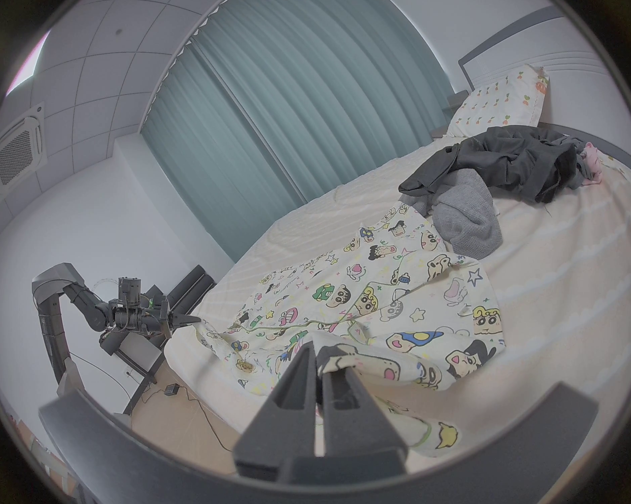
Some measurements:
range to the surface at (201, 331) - 0.346 m
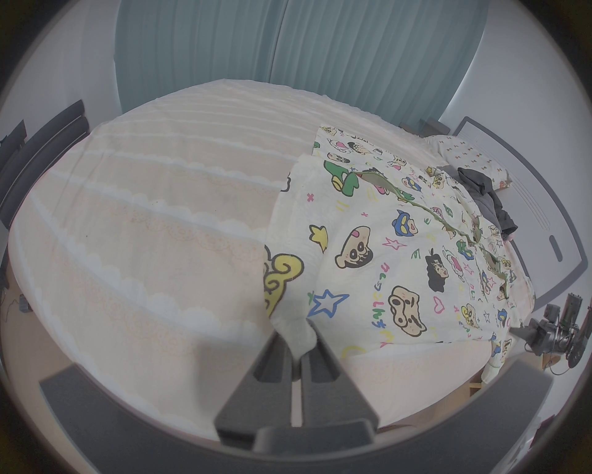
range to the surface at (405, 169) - 0.299 m
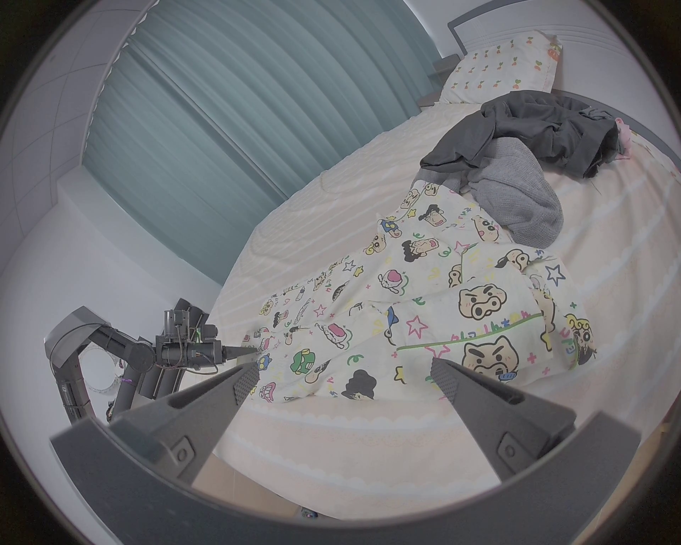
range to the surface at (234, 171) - 1.313 m
